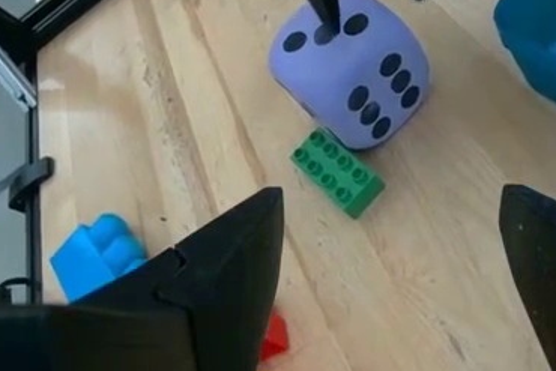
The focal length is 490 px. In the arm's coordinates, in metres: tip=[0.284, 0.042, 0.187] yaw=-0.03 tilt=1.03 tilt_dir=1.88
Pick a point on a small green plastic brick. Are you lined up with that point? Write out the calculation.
Small green plastic brick: at (346, 179)
Going straight down, the gripper lands at: (539, 334)
Gap right in the image: about -0.097 m
Gap up in the image: about 0.098 m
Image right, in the arm's axes = (cos(yaw), sin(yaw)) = (cos(-0.03), sin(-0.03)) = (1.000, -0.030)
Image up, in the arm's axes = (-sin(yaw), cos(yaw)) = (0.030, 1.000)
Move = gap right * image right + gap up * image up = -0.097 * (1.000, -0.030) + 0.098 * (0.030, 1.000) = (-0.094, 0.101) m
New position = tip + move = (0.284, 0.042) + (-0.094, 0.101) = (0.190, 0.143) m
Length of the move = sqrt((-0.094)^2 + 0.101^2) = 0.138 m
Lined up (within 0.02 m)? 0.138 >= 0.02, so no
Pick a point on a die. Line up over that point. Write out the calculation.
Die: at (352, 72)
Going straight down, the gripper lands at: (539, 334)
Gap right in the image: about -0.064 m
Gap up in the image: about 0.137 m
Image right, in the arm's axes = (cos(yaw), sin(yaw)) = (cos(-0.03), sin(-0.03)) = (1.000, -0.030)
Image up, in the arm's axes = (-sin(yaw), cos(yaw)) = (0.030, 1.000)
Move = gap right * image right + gap up * image up = -0.064 * (1.000, -0.030) + 0.137 * (0.030, 1.000) = (-0.060, 0.139) m
New position = tip + move = (0.284, 0.042) + (-0.060, 0.139) = (0.224, 0.181) m
Length of the move = sqrt((-0.060)^2 + 0.139^2) = 0.151 m
Already lined up (within 0.02 m)? 0.151 >= 0.02, so no
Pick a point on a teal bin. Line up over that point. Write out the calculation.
Teal bin: at (519, 29)
Going straight down, the gripper lands at: (539, 334)
Gap right in the image: about 0.029 m, after correcting for the viewing angle (in raw pixels, the point is left of the landing spot)
Gap up in the image: about 0.160 m
Image right, in the arm's axes = (cos(yaw), sin(yaw)) = (cos(-0.03), sin(-0.03)) = (1.000, -0.030)
Image up, in the arm's axes = (-sin(yaw), cos(yaw)) = (0.030, 1.000)
Move = gap right * image right + gap up * image up = 0.029 * (1.000, -0.030) + 0.160 * (0.030, 1.000) = (0.034, 0.159) m
New position = tip + move = (0.284, 0.042) + (0.034, 0.159) = (0.318, 0.201) m
Length of the move = sqrt(0.034^2 + 0.159^2) = 0.163 m
Already lined up (within 0.02 m)? 0.163 >= 0.02, so no
